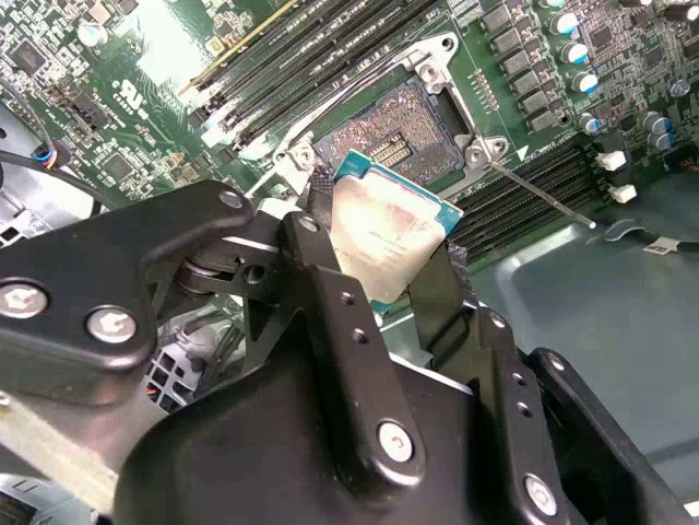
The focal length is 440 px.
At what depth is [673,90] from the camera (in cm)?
19.9

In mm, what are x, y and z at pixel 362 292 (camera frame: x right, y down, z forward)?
(3, 7, 89)

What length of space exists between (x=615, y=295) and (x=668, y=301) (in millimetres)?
20

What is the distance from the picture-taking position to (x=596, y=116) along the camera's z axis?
20.5 cm

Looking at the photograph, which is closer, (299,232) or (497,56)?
(299,232)

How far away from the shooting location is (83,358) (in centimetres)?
5.6

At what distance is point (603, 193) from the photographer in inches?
8.78

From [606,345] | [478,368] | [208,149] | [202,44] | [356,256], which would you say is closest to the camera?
[478,368]

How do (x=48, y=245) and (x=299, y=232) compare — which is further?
(x=299, y=232)

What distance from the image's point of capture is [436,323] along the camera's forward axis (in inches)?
5.24

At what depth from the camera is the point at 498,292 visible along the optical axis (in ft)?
0.768

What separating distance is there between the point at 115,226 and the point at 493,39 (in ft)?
0.582

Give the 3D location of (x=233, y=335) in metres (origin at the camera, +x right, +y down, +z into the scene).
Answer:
(-0.078, 0.051, 0.296)

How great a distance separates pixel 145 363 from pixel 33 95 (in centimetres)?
20.9

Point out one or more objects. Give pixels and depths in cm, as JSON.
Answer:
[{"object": "thin release lever", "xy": [541, 196], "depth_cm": 22.8}, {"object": "cpu", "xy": [384, 232], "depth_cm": 14.5}, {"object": "motherboard", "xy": [141, 98], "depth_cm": 20.6}]

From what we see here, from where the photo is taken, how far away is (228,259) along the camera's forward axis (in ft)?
0.345

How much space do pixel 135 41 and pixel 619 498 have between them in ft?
0.766

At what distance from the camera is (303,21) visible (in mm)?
185
